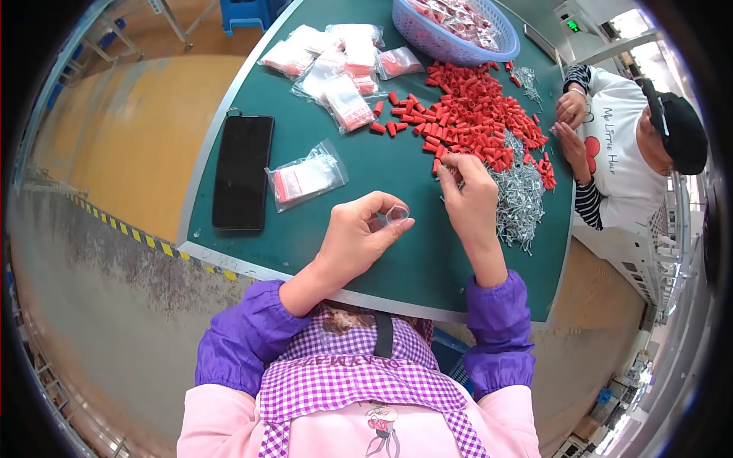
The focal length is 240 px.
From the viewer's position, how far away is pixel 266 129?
276 mm

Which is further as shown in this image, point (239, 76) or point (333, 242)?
point (239, 76)

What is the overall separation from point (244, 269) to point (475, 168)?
327 millimetres

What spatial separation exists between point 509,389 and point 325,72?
520 millimetres

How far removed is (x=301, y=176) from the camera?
0.289m

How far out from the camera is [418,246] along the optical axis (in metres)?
0.338

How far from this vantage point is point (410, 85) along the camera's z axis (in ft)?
1.078

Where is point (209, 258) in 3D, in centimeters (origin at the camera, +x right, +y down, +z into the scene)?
(-22.3, 2.7, 28.0)

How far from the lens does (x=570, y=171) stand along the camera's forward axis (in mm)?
430

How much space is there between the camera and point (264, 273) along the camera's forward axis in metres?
0.300

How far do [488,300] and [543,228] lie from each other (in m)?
0.281

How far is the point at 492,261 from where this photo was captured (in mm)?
267

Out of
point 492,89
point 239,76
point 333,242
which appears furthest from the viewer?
point 492,89

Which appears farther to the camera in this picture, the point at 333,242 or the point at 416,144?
the point at 416,144

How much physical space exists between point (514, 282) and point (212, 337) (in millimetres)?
394

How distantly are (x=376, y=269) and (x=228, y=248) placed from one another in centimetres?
21.1

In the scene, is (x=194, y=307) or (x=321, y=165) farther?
(x=194, y=307)

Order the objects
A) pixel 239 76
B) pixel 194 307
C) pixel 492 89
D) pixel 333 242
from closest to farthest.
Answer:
pixel 333 242
pixel 239 76
pixel 492 89
pixel 194 307

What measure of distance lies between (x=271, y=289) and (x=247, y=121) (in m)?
0.231

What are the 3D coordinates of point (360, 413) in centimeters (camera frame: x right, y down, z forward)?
(-0.5, 17.0, 18.3)

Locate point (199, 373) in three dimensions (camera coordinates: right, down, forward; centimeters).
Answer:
(-19.8, 15.9, 19.1)

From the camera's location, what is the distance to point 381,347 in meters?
0.283

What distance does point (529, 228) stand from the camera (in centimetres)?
38.4
